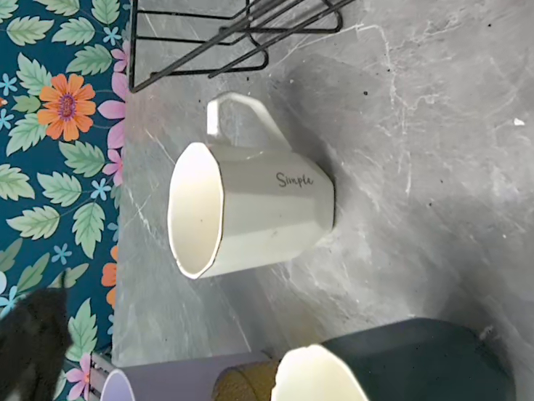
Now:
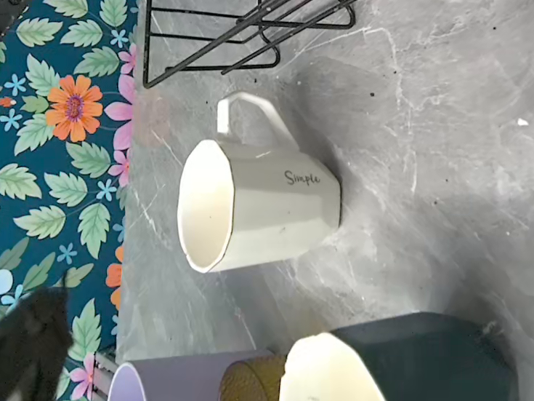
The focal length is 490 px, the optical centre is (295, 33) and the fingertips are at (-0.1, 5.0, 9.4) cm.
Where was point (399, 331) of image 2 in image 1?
[393, 340]
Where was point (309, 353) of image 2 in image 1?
[300, 364]
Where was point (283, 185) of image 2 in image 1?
[275, 187]
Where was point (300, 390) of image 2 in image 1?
out of view
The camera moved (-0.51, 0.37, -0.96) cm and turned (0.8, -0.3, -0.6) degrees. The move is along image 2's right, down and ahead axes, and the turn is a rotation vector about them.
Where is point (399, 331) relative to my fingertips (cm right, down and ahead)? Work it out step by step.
In image 1: (393, 340)
Lens distortion: small
Without the rotation = (393, 340) rotated by (-0.8, 0.3, 0.6) degrees = (393, 351)
Parallax in y = 351 - 331 = 20 px
Pixels from centre = 351 - 33 = 318 px
Depth = (focal length * move down - pixels from centre * move ahead) / parallax = (490 * 0.37 - 318 * (-0.96)) / 20 = (181.3 - (-305.28)) / 20 = 486.58 / 20 = 24.3 cm
Right of the camera: about 5.1 cm
Down from the camera: about 13.9 cm
From the fingertips = (right, down, depth) - fingertips = (5.1, 13.9, 24.3) - (-0.1, 5.0, 9.4) = (5.2, 8.9, 14.9) cm
If I closed now, would that point be between the fingertips? no
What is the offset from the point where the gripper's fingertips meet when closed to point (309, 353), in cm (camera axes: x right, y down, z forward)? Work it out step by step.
In image 1: (300, 364)
Lens distortion: small
Without the rotation = (300, 364) rotated by (-0.8, 0.3, 0.6) degrees = (299, 374)
Parallax in y = 374 - 353 = 21 px
Pixels from centre = 374 - 33 = 341 px
Depth = (focal length * move down - pixels from centre * move ahead) / parallax = (490 * 0.37 - 341 * (-0.96)) / 21 = (181.3 - (-327.36)) / 21 = 508.66 / 21 = 24.2 cm
Right of the camera: about 0.7 cm
Down from the camera: about 14.9 cm
From the fingertips = (right, down, depth) - fingertips = (0.7, 14.9, 24.2) - (-0.1, 5.0, 9.4) = (0.8, 9.9, 14.8) cm
If I closed now, would that point be between the fingertips? no
